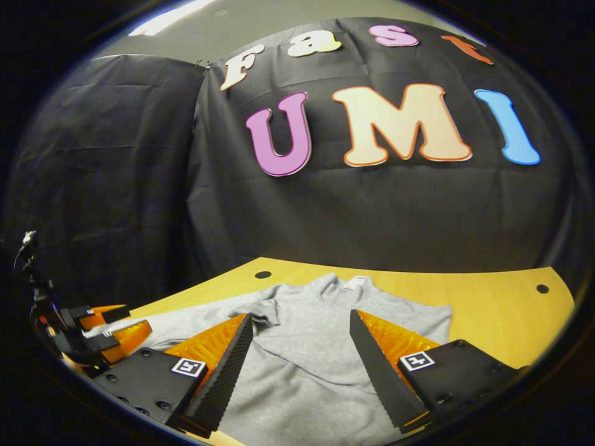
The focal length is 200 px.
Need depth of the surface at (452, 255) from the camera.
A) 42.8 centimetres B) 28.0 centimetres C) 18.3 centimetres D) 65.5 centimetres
A)

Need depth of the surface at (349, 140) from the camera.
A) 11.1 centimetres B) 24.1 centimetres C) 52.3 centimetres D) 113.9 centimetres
C)

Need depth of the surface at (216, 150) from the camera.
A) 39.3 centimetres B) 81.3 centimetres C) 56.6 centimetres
B)

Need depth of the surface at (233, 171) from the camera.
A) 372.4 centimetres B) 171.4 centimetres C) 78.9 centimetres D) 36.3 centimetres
C)

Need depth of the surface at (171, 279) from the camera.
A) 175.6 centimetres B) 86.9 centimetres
B)

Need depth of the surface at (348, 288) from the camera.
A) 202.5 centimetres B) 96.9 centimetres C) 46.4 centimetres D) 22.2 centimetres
C)

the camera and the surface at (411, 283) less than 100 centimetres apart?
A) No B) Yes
B)

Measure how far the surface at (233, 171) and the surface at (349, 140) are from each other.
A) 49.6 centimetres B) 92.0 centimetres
A)

